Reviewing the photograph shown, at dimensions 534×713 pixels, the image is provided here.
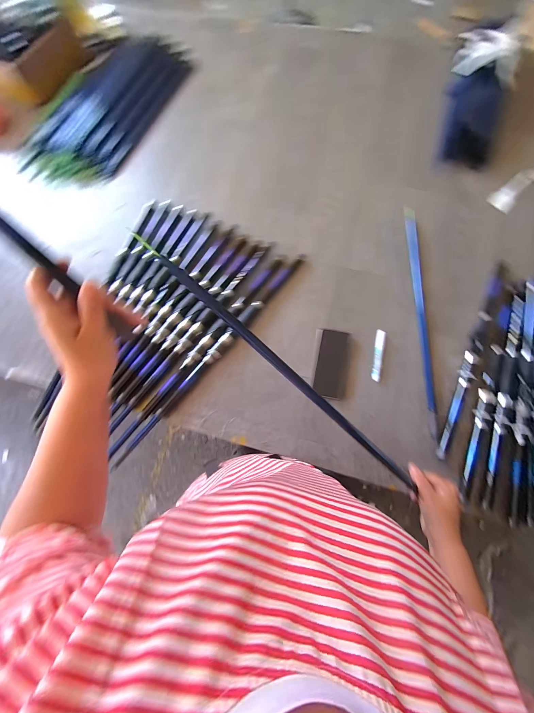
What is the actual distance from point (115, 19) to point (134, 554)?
1.78 metres

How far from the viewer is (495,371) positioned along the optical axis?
58.4 cm

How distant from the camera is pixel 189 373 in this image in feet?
2.01

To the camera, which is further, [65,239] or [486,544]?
[486,544]

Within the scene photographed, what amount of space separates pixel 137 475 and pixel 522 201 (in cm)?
172.0

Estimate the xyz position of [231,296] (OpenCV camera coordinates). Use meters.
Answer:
(-0.086, -0.145, 0.657)

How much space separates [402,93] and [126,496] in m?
1.90

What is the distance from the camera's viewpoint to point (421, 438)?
0.56m

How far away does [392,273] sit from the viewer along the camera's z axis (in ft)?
2.22

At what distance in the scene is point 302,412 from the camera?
589 mm

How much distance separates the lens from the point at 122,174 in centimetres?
84.0

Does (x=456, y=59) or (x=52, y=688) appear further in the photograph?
(x=456, y=59)

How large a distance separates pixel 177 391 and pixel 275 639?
490 mm

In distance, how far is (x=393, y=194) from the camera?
2.432 ft

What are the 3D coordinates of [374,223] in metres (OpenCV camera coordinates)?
(0.288, -0.354, 0.721)

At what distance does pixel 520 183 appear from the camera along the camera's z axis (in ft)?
2.45

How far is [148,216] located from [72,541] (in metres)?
0.76

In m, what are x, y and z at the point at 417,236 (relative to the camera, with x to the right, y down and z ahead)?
(0.394, -0.313, 0.706)

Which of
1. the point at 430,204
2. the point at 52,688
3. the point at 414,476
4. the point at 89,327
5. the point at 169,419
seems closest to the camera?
the point at 52,688

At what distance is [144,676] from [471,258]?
35.72 inches

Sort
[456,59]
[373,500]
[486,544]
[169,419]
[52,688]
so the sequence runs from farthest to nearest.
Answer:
1. [486,544]
2. [456,59]
3. [169,419]
4. [373,500]
5. [52,688]

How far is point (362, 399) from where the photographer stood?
0.59m

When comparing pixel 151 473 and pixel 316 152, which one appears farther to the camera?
pixel 151 473
